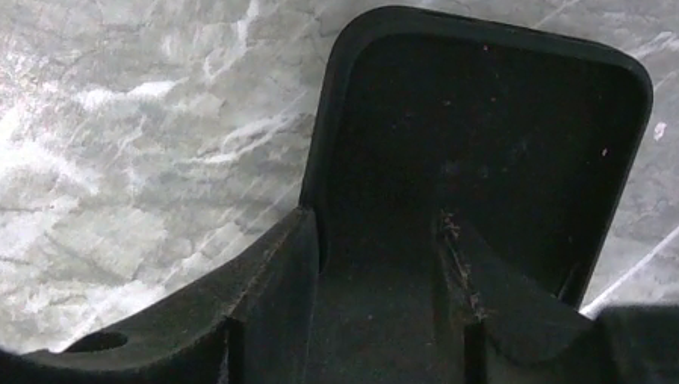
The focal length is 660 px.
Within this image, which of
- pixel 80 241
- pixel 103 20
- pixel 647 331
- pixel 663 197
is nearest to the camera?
pixel 647 331

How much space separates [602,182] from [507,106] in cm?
3.7

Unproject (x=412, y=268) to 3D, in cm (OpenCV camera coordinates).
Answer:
(1.9, 1.9, 16.7)

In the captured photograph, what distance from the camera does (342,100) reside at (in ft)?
0.46

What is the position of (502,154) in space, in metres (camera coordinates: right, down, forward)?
(0.039, -0.009, 0.154)

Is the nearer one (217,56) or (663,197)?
(217,56)

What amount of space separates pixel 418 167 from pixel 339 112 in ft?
0.08

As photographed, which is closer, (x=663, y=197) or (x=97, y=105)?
(x=97, y=105)

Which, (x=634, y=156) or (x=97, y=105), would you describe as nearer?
(x=97, y=105)

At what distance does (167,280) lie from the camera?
6.27 inches

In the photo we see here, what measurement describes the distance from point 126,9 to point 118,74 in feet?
0.04

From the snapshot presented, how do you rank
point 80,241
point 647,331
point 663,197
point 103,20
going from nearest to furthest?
point 647,331, point 103,20, point 80,241, point 663,197

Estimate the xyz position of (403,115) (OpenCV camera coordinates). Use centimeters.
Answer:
(1.4, -1.7, 14.4)

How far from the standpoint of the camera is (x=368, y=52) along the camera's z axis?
0.14 meters

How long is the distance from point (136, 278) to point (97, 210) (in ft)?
0.07

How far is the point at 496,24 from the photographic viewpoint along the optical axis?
0.458ft

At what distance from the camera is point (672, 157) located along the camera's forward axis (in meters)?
0.17

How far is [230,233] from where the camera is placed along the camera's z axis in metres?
0.16

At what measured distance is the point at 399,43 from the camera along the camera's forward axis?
13.6 cm

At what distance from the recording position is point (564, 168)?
15.9cm

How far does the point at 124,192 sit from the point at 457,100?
7.5 cm

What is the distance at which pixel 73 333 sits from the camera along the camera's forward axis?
0.16m
